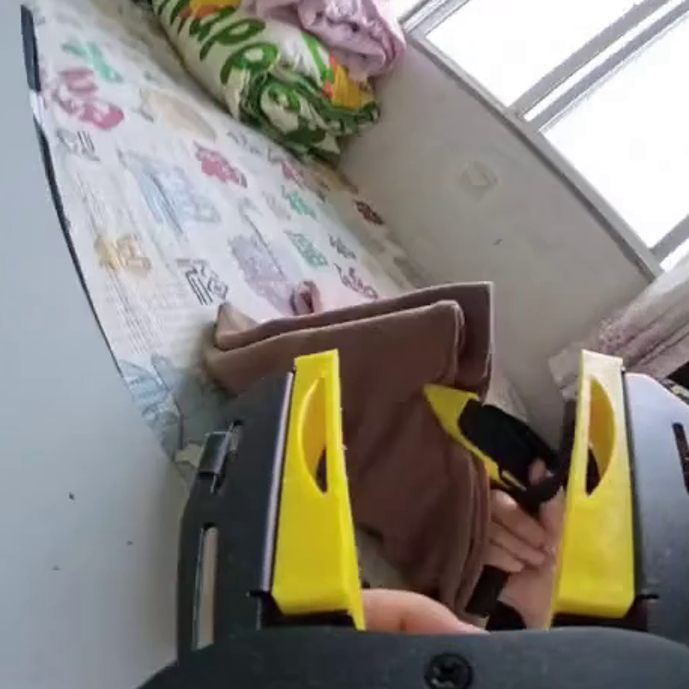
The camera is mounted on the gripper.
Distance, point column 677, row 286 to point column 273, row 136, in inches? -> 67.2 inches
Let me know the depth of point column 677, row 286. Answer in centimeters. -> 117.2 centimeters from the camera.
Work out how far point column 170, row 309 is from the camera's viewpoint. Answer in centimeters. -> That's 55.6 centimeters.
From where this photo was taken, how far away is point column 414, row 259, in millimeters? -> About 1947 millimeters from the camera.
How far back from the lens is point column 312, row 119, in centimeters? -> I'd say 172.2 centimeters.
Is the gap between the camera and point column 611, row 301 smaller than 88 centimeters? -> no
